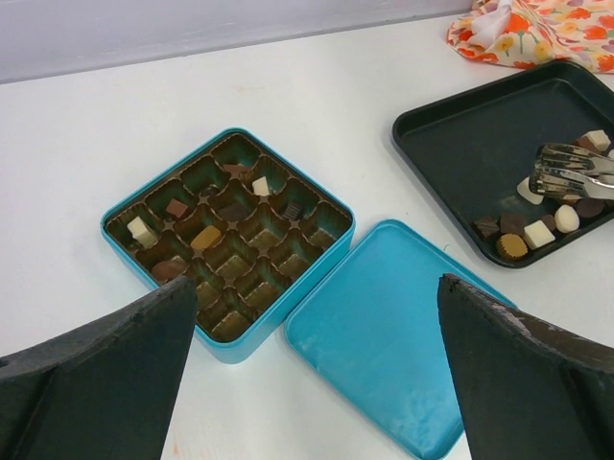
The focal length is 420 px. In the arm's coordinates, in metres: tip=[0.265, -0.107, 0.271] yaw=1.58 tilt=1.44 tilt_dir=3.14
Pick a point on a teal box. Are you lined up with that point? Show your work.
Teal box: at (279, 246)
Where the gripper would land if lowered straight down: (302, 405)
Offset right in the picture ≈ -0.025 m
Offset up in the picture ≈ 0.143 m
Picture right, in the arm's axes = (cos(yaw), sin(yaw)) = (cos(1.58), sin(1.58)) = (-0.009, 1.000)
Picture up, in the arm's axes = (-sin(yaw), cos(yaw)) = (-1.000, -0.009)
Move = offset right × picture right + offset up × picture up = -0.025 × (-0.009, 1.000) + 0.143 × (-1.000, -0.009) = (-0.143, -0.026) m
New position = tip + move = (0.265, -0.107) + (-0.143, -0.026) = (0.122, -0.133) m
Length of the move = √((-0.143)² + (-0.026)²) = 0.145 m
Lined up (within 0.02 m)? 0.145 ≥ 0.02, so no
